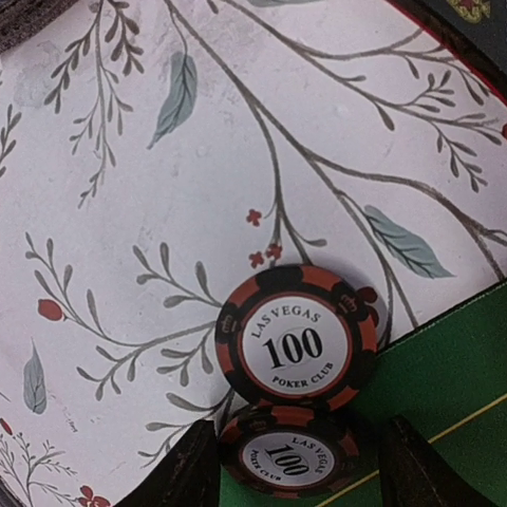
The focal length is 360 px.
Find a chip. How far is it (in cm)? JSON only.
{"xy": [296, 335], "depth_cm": 8.7}
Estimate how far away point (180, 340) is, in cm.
9.4
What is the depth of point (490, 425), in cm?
9.3
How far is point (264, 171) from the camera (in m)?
0.087
